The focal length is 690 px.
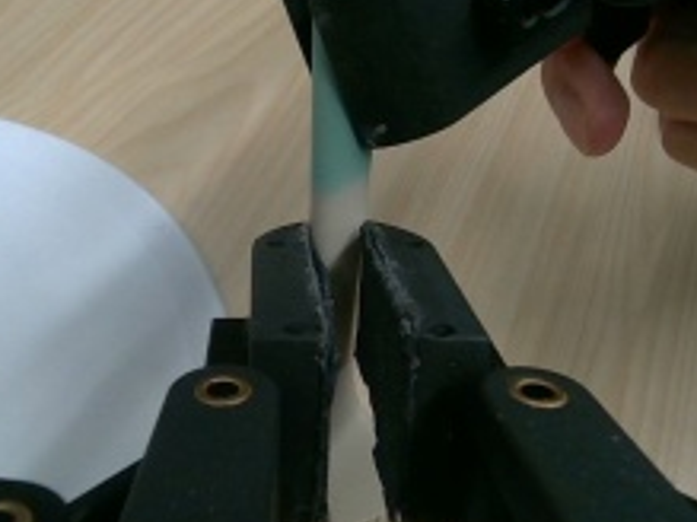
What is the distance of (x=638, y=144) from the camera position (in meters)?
0.321

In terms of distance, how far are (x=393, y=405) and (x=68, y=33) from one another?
0.858ft

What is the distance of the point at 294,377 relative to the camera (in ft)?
0.258

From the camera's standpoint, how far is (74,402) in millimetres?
175

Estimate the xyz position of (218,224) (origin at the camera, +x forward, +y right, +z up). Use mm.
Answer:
(237, -46, 13)

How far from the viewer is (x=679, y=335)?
0.253 m

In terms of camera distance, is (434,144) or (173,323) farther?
(434,144)

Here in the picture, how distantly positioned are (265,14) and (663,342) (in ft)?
0.720

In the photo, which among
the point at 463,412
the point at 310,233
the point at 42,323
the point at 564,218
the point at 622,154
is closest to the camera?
the point at 463,412

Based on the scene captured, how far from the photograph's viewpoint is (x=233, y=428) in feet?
0.212

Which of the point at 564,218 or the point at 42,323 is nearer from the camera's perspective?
the point at 42,323

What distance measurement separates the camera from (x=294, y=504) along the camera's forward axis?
0.082m

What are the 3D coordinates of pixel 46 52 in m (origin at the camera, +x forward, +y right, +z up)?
(0.273, -0.126, 0.087)

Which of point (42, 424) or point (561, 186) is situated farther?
point (561, 186)

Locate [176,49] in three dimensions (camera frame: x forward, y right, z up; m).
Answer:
(0.293, -0.075, 0.092)

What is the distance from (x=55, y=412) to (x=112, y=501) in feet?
0.392

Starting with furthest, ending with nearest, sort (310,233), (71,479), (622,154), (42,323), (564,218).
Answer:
(622,154) > (564,218) > (42,323) > (71,479) > (310,233)

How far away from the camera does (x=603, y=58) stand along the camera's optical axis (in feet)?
0.598

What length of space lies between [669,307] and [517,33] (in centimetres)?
19.2

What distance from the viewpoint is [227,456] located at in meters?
0.061

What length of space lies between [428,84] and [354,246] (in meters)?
0.026

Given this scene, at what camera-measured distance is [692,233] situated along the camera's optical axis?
0.291m

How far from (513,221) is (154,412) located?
0.156 m
